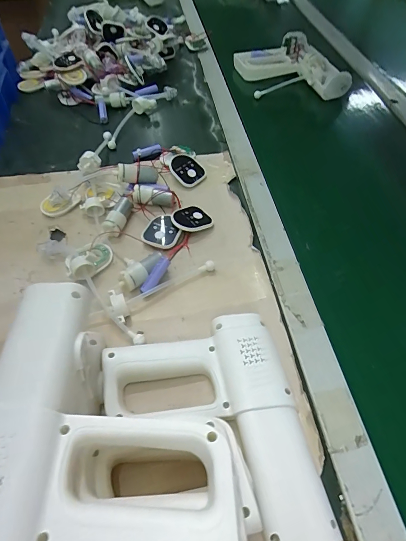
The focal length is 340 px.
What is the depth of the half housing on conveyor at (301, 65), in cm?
73.4
